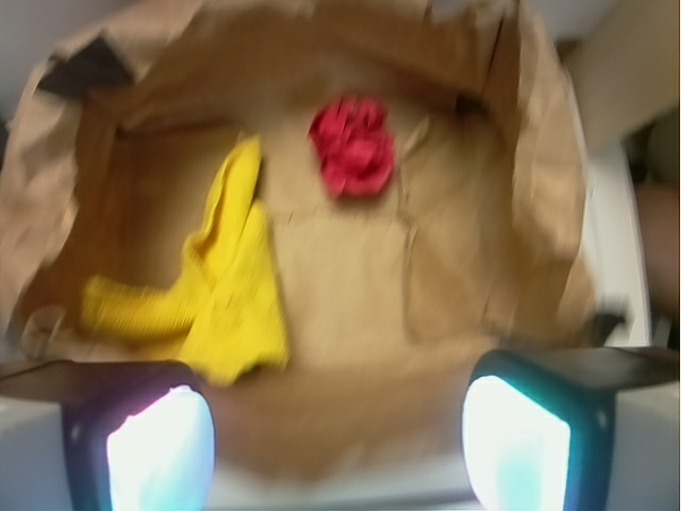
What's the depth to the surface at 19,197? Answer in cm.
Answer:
13.5
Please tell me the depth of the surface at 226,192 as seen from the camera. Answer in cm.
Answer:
21.5
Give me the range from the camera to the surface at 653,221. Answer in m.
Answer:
0.334
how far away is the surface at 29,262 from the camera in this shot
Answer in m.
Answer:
0.123
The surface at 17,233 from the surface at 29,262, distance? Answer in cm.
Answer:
1.7
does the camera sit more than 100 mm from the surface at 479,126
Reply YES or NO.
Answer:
YES
